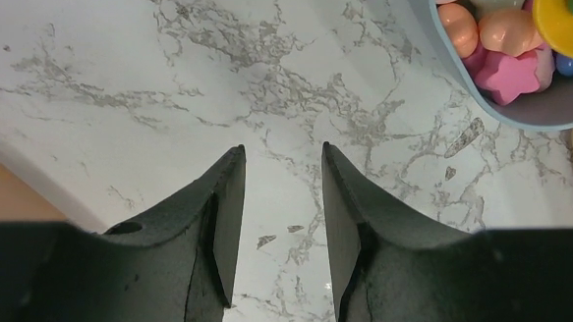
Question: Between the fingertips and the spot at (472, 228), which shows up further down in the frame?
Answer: The spot at (472, 228) is further down in the frame.

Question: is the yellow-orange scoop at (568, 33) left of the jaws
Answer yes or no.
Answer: No

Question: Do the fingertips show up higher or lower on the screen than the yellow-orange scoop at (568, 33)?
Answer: In the 2D image, the fingertips appear lower than the yellow-orange scoop at (568, 33).

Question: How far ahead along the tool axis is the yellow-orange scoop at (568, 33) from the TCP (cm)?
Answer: 1.8cm or so.

